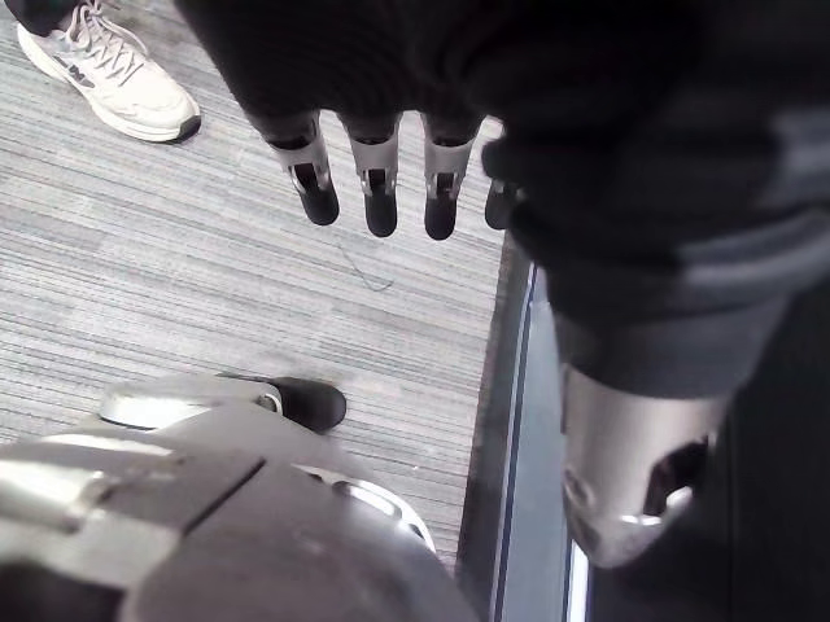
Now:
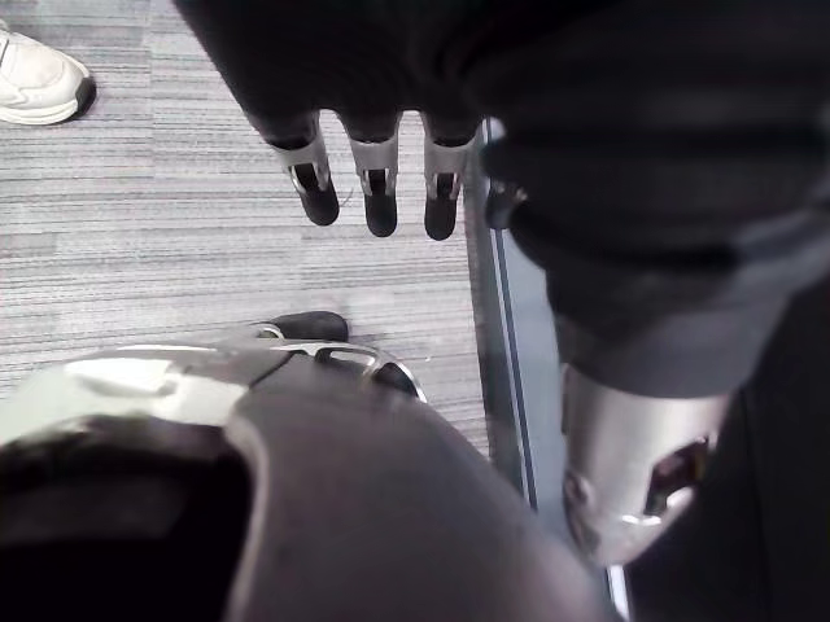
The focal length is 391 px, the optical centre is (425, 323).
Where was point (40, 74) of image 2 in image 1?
[157, 99]
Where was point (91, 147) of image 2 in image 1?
[173, 171]
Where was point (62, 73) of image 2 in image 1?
[177, 104]
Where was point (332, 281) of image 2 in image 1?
[347, 358]
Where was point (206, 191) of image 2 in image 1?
[262, 240]
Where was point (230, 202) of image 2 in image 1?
[279, 257]
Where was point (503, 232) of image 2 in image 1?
[527, 366]
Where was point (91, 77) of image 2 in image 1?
[200, 116]
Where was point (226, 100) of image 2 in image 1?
hidden
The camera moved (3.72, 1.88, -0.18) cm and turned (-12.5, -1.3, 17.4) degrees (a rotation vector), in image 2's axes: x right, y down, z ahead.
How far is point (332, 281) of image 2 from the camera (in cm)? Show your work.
Same point in image 1: (347, 358)
Lens distortion: small
With the camera's turn undone = (347, 358) rotated by (12.5, 1.3, -17.4) degrees = (357, 294)
Parallax in x = 357 - 332 = 25 px
Pixels from centre = 357 - 425 = -68 px
Depth = (focal length * move right - pixels from centre * move ahead) / parallax = (391 * 3.72 - (-68) * (-0.18)) / 25 = (1454.52 - 12.24) / 25 = 1442.28 / 25 = 57.7 cm
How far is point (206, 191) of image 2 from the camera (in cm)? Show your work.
Same point in image 1: (262, 240)
Lens distortion: small
With the camera's turn undone = (262, 240) rotated by (12.5, 1.3, -17.4) degrees = (232, 204)
Parallax in x = 232 - 206 = 26 px
Pixels from centre = 232 - 425 = -193 px
Depth = (focal length * move right - pixels from centre * move ahead) / parallax = (391 * 3.72 - (-193) * (-0.18)) / 26 = (1454.52 - 34.74) / 26 = 1419.78 / 26 = 54.6 cm
